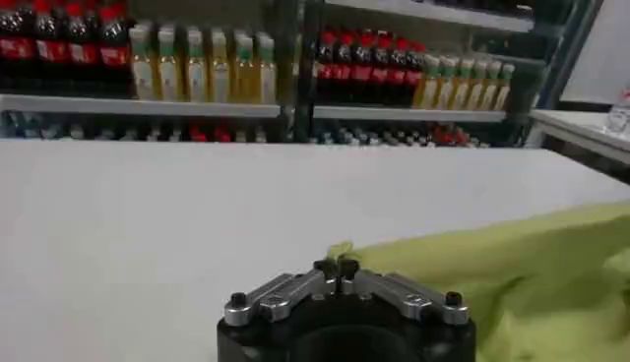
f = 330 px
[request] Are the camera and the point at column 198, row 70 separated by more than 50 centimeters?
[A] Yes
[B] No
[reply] A
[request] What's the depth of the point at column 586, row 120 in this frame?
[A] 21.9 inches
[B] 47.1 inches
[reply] B
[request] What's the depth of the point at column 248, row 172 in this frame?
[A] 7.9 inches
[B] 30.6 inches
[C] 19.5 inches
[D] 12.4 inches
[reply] C
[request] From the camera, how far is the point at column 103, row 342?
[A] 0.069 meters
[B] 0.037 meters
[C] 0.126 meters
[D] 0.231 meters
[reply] D
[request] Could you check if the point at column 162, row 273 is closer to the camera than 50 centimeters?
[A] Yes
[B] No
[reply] A
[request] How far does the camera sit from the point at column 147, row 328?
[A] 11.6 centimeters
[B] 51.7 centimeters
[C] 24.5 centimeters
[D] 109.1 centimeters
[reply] C
